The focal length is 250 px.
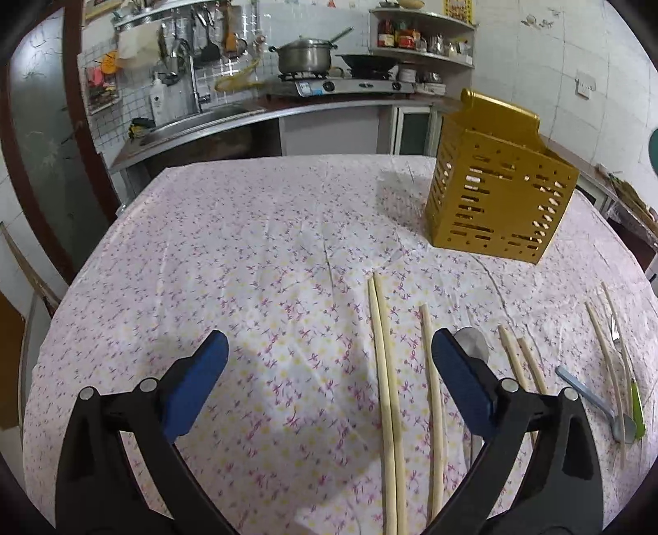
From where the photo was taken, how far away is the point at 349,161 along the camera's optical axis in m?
0.40

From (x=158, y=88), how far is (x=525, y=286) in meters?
1.45

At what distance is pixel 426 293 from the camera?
212 millimetres

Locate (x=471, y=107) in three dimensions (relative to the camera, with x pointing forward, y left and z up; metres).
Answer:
(0.208, -0.157, 0.172)

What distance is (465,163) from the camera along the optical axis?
0.19 m

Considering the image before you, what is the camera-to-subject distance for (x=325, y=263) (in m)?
0.24

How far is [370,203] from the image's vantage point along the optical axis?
1.009 feet

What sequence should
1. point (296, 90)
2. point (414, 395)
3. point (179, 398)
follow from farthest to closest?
point (296, 90), point (414, 395), point (179, 398)

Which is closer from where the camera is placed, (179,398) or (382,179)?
(179,398)

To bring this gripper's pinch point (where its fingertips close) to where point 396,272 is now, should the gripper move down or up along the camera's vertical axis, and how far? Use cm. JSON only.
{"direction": "up", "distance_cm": 2.6}

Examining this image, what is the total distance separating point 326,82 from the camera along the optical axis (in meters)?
0.86

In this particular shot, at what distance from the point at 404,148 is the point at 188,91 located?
1.20 meters

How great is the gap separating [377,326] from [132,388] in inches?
8.22

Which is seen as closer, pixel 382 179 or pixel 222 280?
pixel 222 280

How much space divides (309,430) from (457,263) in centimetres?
20.8

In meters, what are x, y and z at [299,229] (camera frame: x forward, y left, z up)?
(0.272, 0.032, 0.036)

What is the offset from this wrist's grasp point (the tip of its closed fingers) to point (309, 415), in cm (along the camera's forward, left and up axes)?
(1.2, 1.2, -6.4)

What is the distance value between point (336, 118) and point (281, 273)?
989 millimetres

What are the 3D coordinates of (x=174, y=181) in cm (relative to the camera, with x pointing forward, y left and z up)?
(37.6, 27.3, 14.5)

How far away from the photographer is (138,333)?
17.6cm

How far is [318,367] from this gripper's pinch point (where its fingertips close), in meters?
0.05

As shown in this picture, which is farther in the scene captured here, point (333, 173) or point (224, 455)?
point (333, 173)

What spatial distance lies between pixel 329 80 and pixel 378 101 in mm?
244

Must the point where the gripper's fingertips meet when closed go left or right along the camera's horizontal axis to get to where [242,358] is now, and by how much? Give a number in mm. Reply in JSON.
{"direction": "left", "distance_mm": 62}

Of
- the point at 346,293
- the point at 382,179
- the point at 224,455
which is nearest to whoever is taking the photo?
the point at 224,455

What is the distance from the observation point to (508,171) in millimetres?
182

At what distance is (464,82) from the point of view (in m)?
1.32
